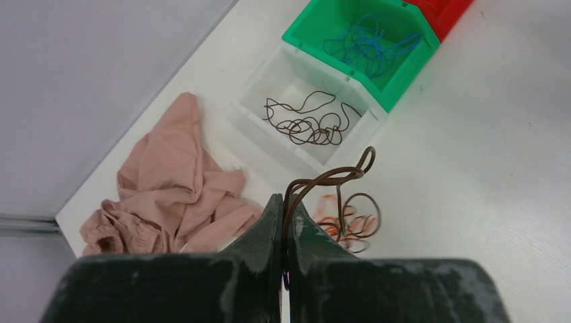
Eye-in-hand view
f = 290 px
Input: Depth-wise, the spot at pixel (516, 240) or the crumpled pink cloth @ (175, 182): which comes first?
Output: spot at pixel (516, 240)
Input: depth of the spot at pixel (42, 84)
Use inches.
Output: 17.6
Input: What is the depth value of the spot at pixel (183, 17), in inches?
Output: 21.5
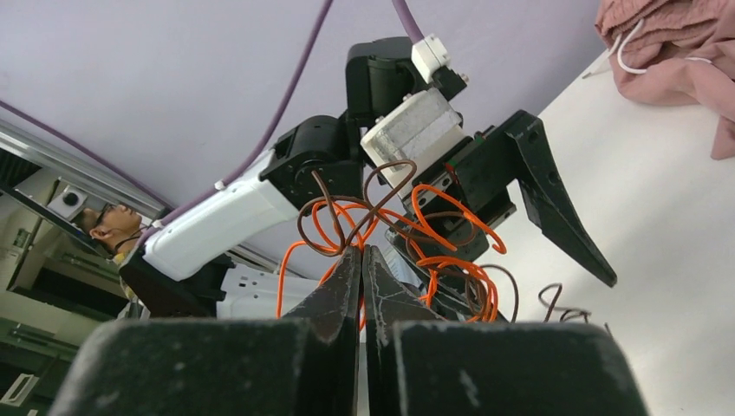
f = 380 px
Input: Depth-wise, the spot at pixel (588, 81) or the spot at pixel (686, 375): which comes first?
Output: spot at pixel (686, 375)
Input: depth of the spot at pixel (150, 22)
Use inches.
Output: 22.1
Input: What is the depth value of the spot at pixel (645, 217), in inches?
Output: 16.5
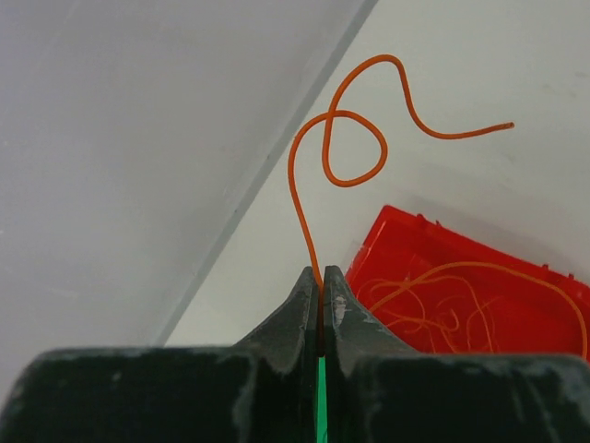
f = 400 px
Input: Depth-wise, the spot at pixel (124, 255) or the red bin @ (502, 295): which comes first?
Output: red bin @ (502, 295)
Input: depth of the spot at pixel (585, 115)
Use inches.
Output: 12.1
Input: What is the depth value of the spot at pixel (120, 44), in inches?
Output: 13.7
